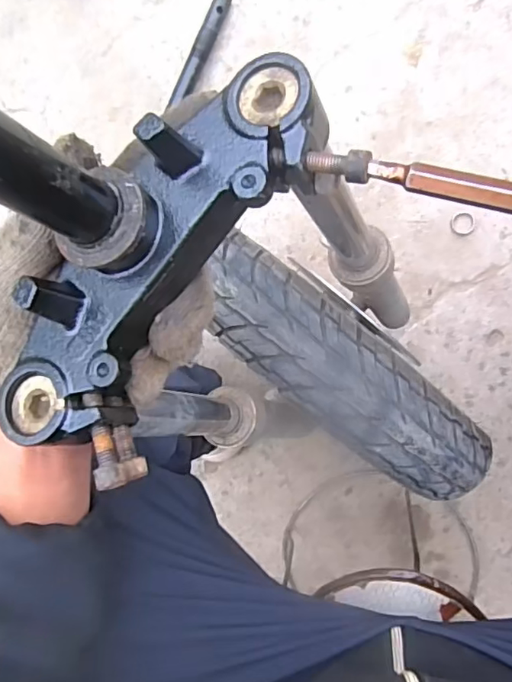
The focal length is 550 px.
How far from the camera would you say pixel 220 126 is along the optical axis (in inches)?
8.62

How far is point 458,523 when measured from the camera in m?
0.77

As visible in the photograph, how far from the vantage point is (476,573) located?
775mm

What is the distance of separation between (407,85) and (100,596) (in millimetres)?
712

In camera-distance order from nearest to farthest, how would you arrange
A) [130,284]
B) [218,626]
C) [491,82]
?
[130,284] → [218,626] → [491,82]

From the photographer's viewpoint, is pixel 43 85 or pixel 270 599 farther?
pixel 43 85

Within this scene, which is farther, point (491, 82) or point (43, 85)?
point (43, 85)

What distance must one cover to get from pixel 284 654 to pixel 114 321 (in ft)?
0.97

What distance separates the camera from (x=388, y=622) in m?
0.41

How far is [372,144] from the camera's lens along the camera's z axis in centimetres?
75.2

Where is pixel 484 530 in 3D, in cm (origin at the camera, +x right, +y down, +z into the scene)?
(32.2, 26.8, 76.5)

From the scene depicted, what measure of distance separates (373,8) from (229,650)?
0.77m

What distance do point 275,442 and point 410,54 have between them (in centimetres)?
56.4

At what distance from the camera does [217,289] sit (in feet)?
1.35

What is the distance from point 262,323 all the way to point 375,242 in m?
0.10

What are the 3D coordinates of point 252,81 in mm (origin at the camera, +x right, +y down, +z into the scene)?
(-1, -103, 217)

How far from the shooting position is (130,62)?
77.6 cm

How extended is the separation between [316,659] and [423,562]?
446 mm

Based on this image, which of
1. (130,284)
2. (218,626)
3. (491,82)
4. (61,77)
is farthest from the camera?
(61,77)

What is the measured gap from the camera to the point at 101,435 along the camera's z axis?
22.5 cm

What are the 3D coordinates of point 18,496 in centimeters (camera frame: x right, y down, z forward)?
(-11.9, 7.8, 28.0)

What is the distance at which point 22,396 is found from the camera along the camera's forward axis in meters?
0.24

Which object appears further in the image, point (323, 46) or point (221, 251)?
point (323, 46)
